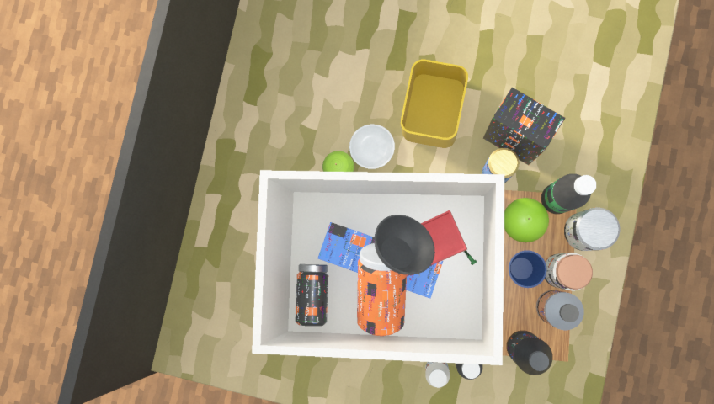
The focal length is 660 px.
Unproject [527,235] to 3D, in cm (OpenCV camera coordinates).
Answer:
(30.9, 6.0, 118.7)

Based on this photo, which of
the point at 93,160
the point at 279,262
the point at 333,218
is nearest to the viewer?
the point at 279,262

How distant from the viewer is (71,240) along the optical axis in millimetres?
1980

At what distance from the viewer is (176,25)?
1.094m

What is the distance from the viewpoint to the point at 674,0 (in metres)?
1.264

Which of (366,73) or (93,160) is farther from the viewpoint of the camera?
(93,160)

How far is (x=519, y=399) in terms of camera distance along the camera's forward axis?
4.032 ft

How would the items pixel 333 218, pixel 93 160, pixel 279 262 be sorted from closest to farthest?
pixel 279 262, pixel 333 218, pixel 93 160

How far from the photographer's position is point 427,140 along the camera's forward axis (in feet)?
4.055

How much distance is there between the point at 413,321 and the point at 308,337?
210mm

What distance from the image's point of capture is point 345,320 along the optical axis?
4.173ft

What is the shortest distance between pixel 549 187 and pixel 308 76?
520mm

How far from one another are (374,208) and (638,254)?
91.5 centimetres

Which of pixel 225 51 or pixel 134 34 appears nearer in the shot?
pixel 225 51

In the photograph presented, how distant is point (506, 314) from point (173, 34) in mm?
782

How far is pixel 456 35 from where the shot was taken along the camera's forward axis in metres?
1.303

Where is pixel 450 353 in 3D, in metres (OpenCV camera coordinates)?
(0.147, 0.240, 1.038)

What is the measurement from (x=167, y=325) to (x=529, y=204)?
74.2 centimetres

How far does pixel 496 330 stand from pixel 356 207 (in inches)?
15.35

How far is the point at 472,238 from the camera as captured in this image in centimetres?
126.0

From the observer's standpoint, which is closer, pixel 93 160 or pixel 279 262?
pixel 279 262

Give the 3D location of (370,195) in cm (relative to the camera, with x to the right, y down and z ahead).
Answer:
(2.6, -1.2, 128.9)

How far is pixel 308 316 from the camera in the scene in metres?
1.220
